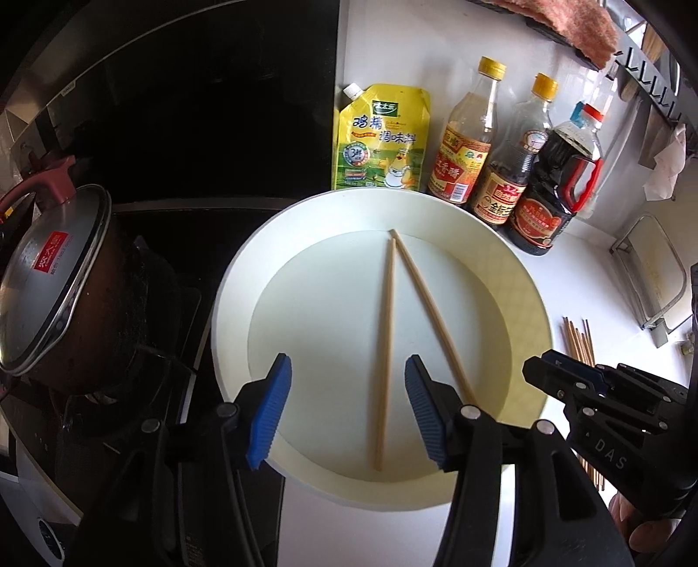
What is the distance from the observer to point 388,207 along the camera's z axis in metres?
0.286

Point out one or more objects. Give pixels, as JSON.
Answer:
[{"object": "lidded brown pot", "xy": [56, 278]}]

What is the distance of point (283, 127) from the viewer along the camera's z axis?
10.37 inches

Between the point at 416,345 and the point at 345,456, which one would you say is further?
the point at 416,345

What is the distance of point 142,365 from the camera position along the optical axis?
0.177m

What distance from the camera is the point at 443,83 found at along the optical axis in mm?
259

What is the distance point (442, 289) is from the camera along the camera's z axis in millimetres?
273

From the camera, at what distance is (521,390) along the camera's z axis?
0.638 ft

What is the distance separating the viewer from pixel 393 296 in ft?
0.856

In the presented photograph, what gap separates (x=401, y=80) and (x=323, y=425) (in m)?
0.403

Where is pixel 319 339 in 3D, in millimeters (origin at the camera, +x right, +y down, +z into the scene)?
(-26, 42, 235)

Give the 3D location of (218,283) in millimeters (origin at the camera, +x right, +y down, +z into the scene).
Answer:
(-149, -10, 283)

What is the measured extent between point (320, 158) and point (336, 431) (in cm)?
29.7

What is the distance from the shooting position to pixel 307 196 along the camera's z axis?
347mm

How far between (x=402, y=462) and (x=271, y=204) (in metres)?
0.348

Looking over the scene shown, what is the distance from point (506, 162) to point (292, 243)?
295 mm

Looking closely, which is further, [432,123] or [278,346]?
[432,123]
